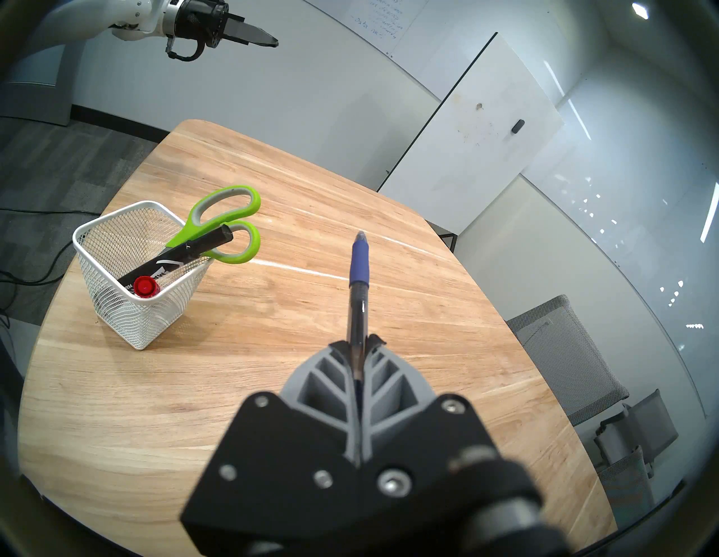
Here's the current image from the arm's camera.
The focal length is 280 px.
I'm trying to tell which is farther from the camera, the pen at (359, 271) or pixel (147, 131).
pixel (147, 131)

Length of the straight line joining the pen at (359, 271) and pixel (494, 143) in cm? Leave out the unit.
258.0

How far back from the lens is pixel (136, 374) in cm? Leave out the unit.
23.4

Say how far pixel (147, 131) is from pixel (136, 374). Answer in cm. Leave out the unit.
217.3

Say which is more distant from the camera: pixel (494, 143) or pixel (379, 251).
pixel (494, 143)

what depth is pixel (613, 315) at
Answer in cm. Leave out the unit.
182.9

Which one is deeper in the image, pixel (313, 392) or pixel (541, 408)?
pixel (541, 408)

